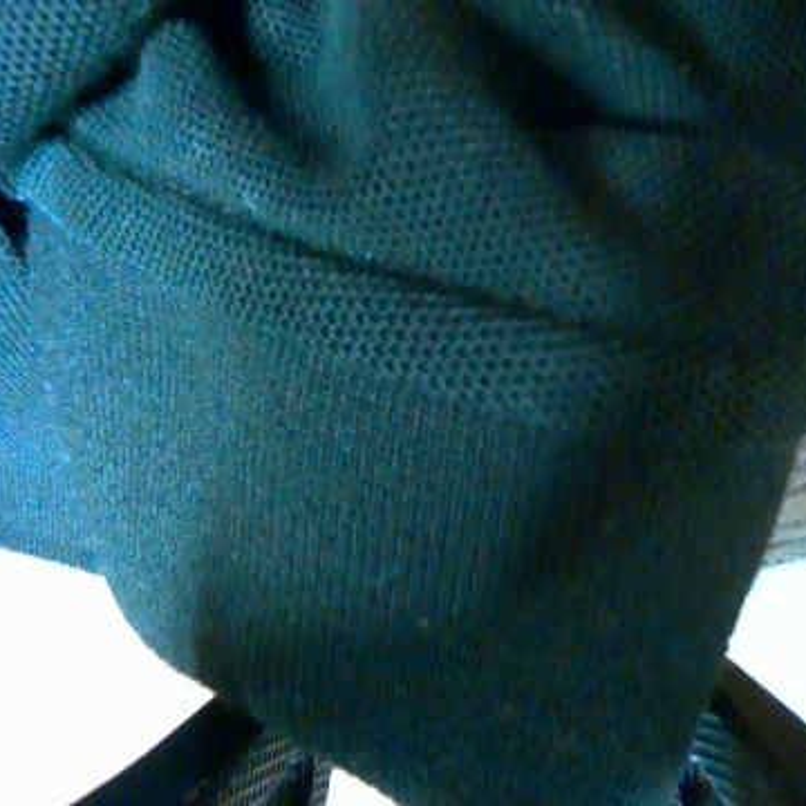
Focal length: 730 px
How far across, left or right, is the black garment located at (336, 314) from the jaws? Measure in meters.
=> Left: 0.014m.
